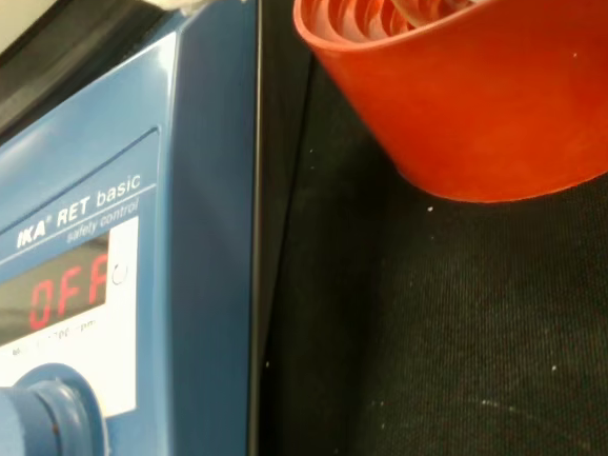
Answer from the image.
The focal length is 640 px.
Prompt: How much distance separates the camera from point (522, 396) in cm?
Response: 11.6

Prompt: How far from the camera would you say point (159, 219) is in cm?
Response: 12.9

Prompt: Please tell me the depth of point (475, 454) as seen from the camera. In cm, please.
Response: 11.5

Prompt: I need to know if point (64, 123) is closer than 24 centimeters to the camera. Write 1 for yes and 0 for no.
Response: 1

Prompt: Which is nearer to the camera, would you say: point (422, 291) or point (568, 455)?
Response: point (568, 455)

